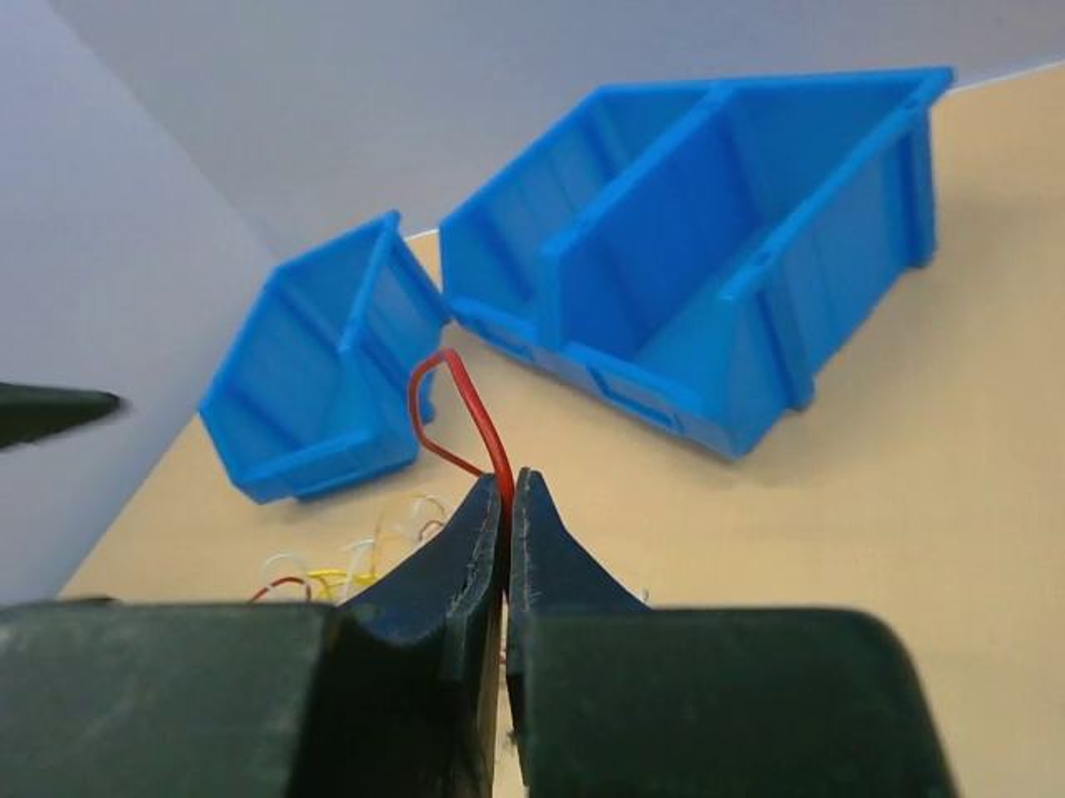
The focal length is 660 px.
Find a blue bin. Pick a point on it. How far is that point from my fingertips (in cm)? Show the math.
Where the fingertips would meet: at (512, 489), depth ≈ 14.9 cm
Blue bin: at (683, 250), depth ≈ 47.6 cm
Forward = object depth - fingertip depth = 47.6 - 14.9 = 32.7 cm
Right of the fingertips ≈ 11.2 cm
Down from the fingertips ≈ -13.1 cm
Straight-line distance = √(forward² + right² + down²) = √(32.7² + 11.2² + (-13.1)²) = 37.0 cm
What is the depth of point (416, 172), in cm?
77.7
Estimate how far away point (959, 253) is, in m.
0.417
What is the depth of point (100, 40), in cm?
75.2
